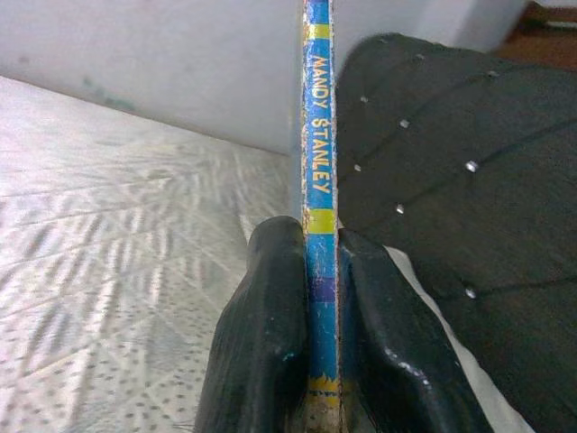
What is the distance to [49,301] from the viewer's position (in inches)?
20.68

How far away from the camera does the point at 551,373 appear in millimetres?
507

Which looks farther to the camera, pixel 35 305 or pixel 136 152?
pixel 136 152

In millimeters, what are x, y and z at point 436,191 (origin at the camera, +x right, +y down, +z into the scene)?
(303, -54, 773)

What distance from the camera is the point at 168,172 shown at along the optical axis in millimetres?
988

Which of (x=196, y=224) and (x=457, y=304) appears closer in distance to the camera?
(x=457, y=304)

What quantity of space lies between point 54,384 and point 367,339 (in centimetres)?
50.5

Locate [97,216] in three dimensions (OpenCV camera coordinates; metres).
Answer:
(-0.386, 0.000, 0.726)

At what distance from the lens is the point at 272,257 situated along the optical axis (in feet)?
0.24

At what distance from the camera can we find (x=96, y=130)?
1.05m

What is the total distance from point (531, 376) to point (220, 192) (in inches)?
30.48

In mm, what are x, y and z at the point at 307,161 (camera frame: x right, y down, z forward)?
(4, -13, 86)

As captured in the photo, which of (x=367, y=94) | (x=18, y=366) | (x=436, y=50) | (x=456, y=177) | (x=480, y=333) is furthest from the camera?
(x=367, y=94)

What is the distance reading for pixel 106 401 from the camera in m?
0.44

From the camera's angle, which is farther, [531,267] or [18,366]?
[531,267]

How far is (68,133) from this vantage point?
0.98 meters

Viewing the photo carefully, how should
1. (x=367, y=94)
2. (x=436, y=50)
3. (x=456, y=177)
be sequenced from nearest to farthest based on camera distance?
(x=456, y=177)
(x=436, y=50)
(x=367, y=94)

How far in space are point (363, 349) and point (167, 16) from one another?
1352mm

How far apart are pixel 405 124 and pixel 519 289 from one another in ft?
1.61

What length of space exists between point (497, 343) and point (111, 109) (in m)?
1.27

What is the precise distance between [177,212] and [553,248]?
2.349 ft

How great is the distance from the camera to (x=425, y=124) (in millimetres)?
849

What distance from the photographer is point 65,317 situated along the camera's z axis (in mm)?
512
